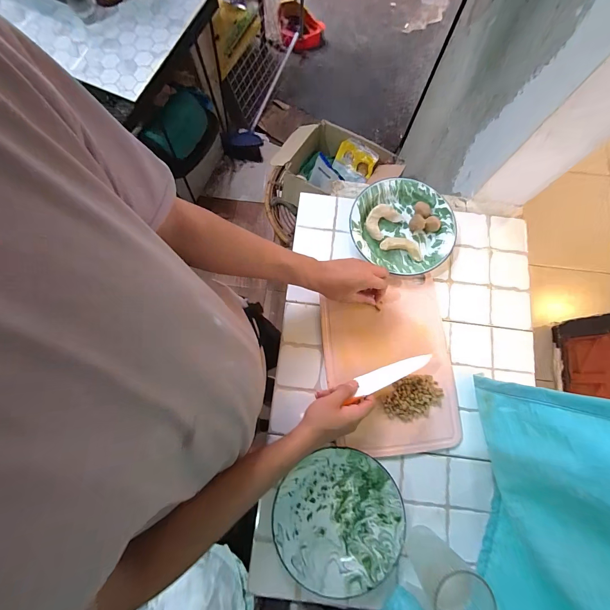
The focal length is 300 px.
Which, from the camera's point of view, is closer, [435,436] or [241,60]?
[435,436]

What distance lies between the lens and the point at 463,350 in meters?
0.583

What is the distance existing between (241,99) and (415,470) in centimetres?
181.9

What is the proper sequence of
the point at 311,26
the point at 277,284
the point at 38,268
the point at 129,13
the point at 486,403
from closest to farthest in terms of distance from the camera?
the point at 38,268 → the point at 486,403 → the point at 129,13 → the point at 277,284 → the point at 311,26

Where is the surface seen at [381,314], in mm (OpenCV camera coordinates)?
(152, 19, 588)

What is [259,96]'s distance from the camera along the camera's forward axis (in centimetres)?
165.1

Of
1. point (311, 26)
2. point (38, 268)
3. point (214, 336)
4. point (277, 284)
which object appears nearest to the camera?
point (38, 268)

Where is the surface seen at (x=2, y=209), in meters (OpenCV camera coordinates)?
(-0.150, -0.047, 0.147)

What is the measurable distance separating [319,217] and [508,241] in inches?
15.78

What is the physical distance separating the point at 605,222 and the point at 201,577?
2408mm

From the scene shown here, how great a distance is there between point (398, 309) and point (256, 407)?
342 millimetres

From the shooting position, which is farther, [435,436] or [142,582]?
[435,436]

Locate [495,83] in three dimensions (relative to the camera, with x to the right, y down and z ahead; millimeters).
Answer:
(393, -457, 613)

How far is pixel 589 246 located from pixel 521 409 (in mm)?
1928

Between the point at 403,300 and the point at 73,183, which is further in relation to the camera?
the point at 403,300

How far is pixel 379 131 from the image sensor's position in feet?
5.721

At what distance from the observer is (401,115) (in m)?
1.785

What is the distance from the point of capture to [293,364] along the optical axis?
57.2 cm

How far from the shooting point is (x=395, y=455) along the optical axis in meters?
0.538

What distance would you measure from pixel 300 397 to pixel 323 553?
9.89 inches

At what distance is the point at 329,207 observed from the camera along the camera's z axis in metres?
0.649

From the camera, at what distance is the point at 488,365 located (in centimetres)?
57.8

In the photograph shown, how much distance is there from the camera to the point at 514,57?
1.850ft
